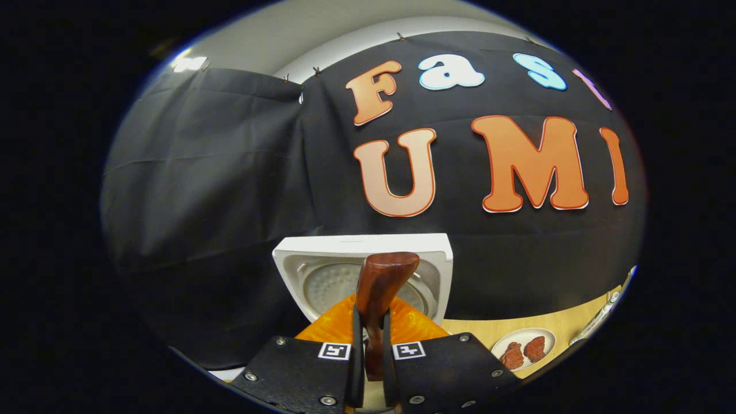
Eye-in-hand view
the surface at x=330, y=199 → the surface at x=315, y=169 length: 20.7 centimetres
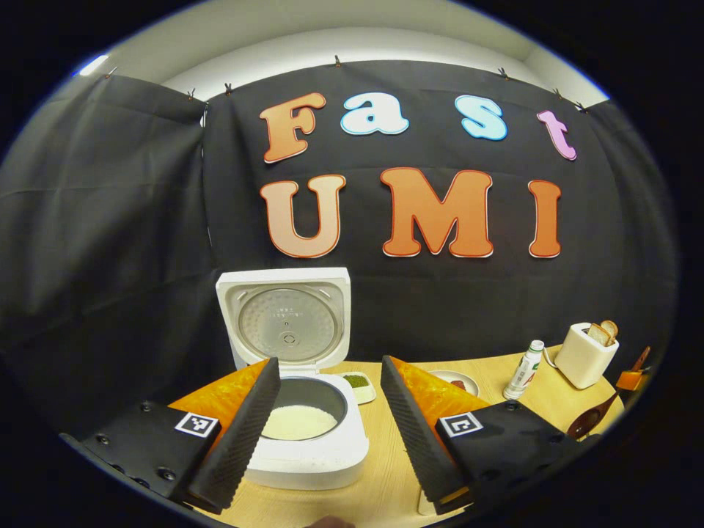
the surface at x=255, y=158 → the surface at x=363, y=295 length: 75.9 centimetres
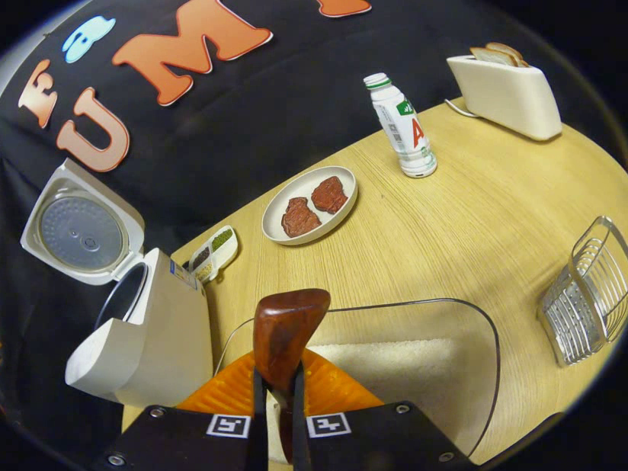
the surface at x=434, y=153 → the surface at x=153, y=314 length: 54.5 centimetres
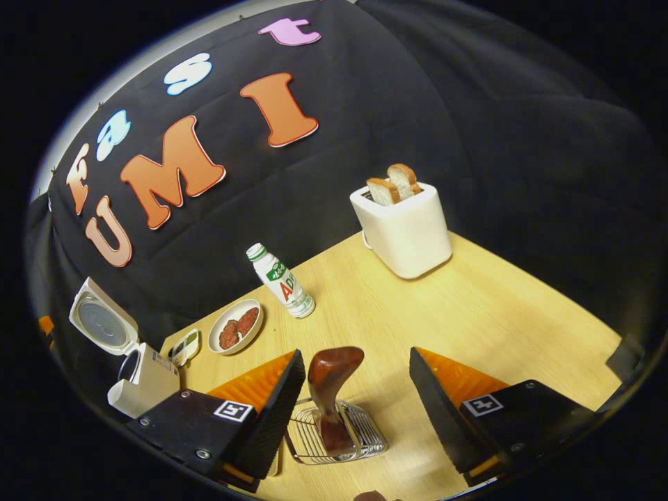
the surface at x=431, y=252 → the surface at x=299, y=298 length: 28.2 centimetres
